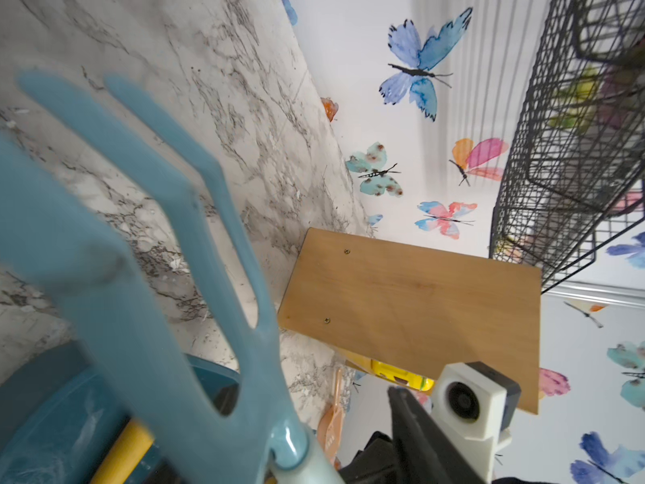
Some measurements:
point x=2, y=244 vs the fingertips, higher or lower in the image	higher
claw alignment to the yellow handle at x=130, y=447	left 121 millimeters, down 103 millimeters
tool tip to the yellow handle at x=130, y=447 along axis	41 millimeters
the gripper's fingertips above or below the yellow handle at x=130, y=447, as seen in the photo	above
